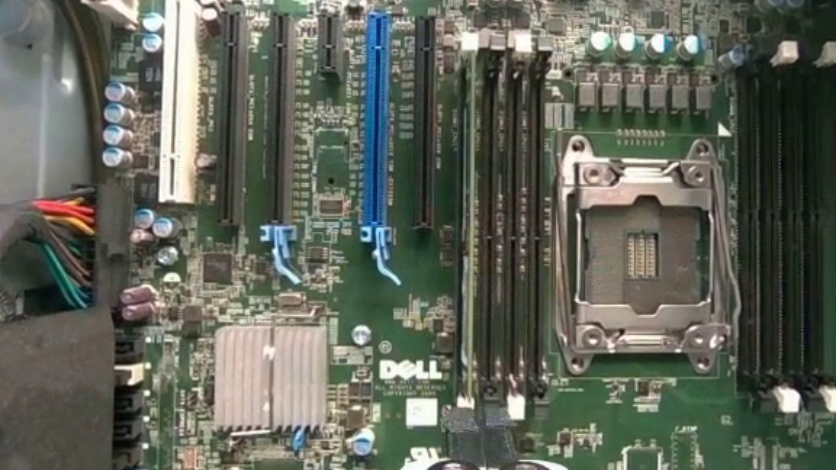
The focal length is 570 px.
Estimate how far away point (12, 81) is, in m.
0.200
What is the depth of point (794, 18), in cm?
26.0
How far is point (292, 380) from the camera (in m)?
0.236
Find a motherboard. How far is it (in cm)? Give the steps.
Pixel: (446, 173)
Opposite edges: (132, 238), (829, 227)
Apparent size = sqrt((829 - 132)^2 + (238 - 227)^2) = 697 px
Actual size ≈ 30.1 cm
Depth = focal length * actual size / apparent size = 570 * 30.1 / 697 = 24.6 cm
